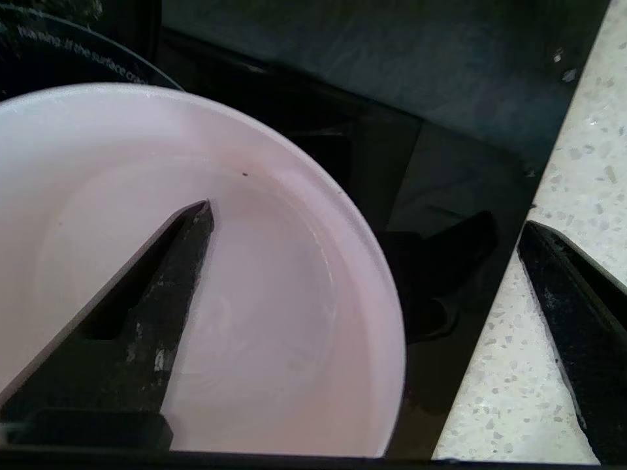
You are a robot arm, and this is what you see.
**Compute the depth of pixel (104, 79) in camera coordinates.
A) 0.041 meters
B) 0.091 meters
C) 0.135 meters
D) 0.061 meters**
C

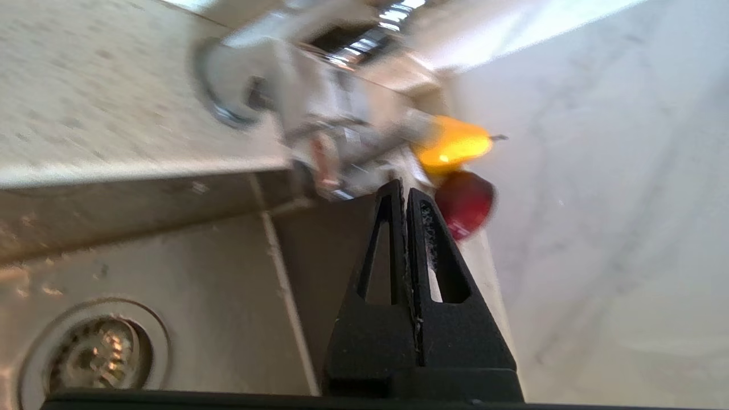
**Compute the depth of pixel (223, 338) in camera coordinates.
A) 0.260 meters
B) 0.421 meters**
B

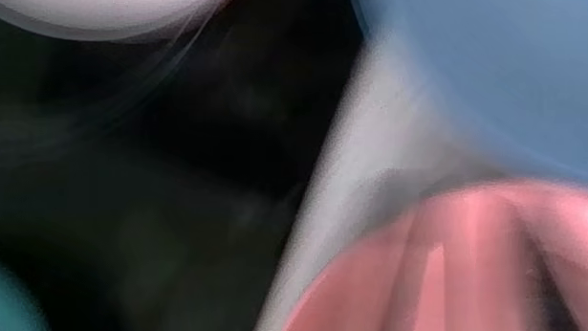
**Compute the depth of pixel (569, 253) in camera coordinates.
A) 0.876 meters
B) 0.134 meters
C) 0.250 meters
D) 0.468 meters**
C

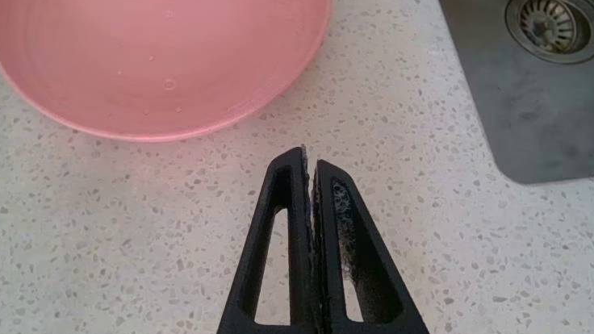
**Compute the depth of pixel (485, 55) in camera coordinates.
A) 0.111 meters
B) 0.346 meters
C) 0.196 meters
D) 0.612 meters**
D

